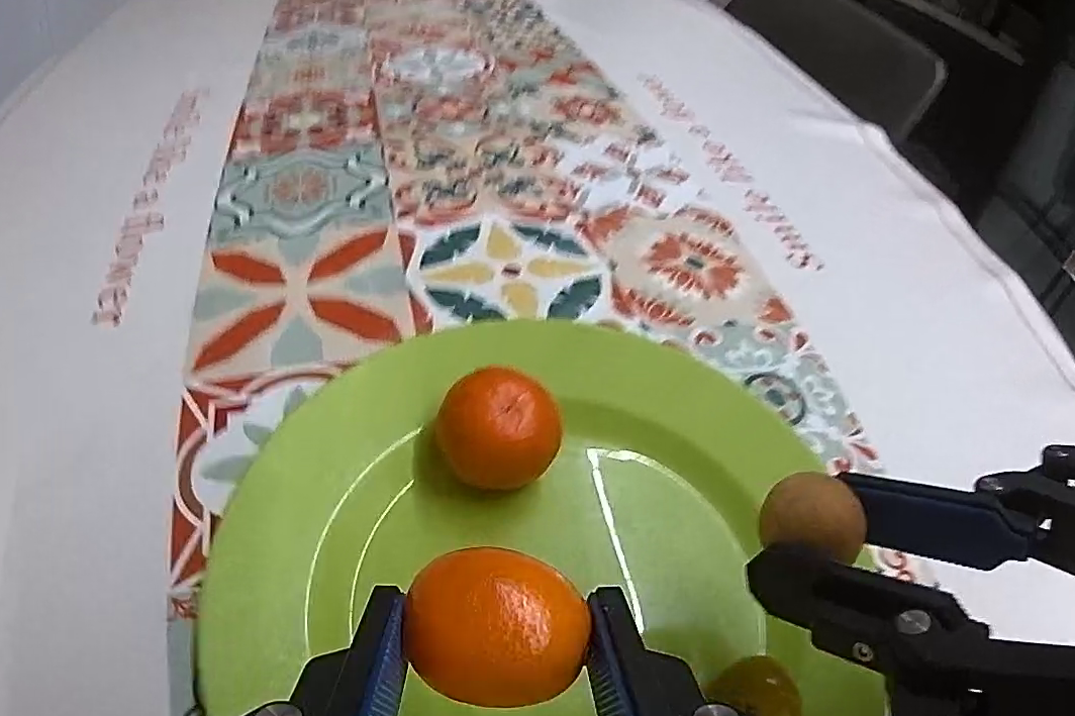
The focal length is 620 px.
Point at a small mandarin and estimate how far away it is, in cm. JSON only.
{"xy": [499, 427], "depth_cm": 19.1}
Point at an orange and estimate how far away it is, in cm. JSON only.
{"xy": [499, 628], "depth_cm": 10.3}
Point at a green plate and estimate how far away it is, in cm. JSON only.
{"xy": [302, 526], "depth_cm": 18.7}
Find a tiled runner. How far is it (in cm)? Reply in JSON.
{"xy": [401, 183], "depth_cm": 32.7}
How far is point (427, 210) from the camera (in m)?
0.314
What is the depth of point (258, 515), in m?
0.183
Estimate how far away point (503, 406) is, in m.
0.193
